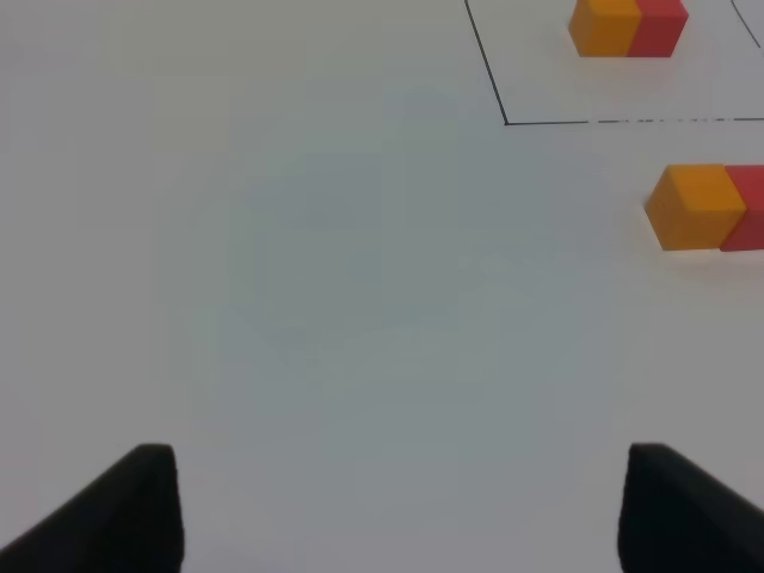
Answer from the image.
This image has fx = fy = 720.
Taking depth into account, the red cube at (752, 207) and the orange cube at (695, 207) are 28 millimetres apart.
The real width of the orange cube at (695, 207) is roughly 51 millimetres.
